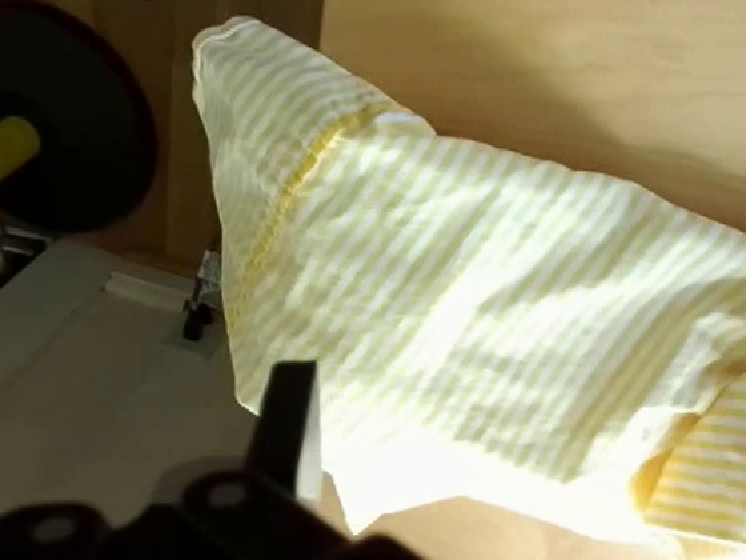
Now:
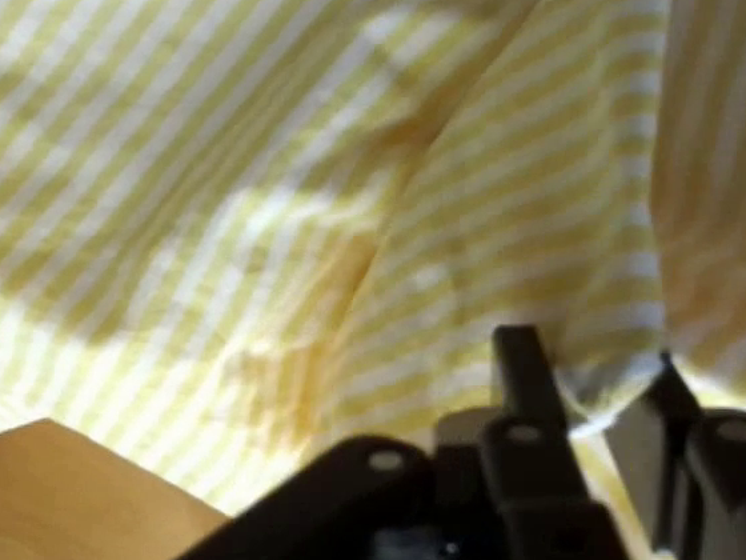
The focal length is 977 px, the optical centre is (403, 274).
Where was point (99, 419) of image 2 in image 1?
[547, 512]
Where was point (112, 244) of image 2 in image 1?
[563, 433]
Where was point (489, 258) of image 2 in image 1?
out of view
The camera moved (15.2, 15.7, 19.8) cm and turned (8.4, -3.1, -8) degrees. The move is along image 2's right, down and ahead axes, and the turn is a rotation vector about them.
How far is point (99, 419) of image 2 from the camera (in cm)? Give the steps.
Same point in image 1: (547, 512)
Lens distortion: small
Corrected for the turn = (547, 512) rotated by (-8.4, 3.1, 8) degrees = (563, 696)
Disparity in x = 563 - 99 = 464 px
Pixels from centre = 563 - 403 = 160 px
Depth = (focal length * move right - pixels from centre * move ahead) / disparity = (977 * 15.2 - 160 * 19.8) / 464 = (14850.4 - 3168) / 464 = 11682.4 / 464 = 25.2 cm
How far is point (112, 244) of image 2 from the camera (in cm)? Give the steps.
Same point in image 1: (563, 433)
Lens distortion: small
Corrected for the turn = (563, 433) rotated by (-8.4, 3.1, 8) degrees = (590, 613)
Disparity in x = 590 - 112 = 478 px
Pixels from centre = 590 - 403 = 187 px
Depth = (focal length * move right - pixels from centre * move ahead) / disparity = (977 * 15.2 - 187 * 19.8) / 478 = (14850.4 - 3702.6) / 478 = 11147.8 / 478 = 23.3 cm
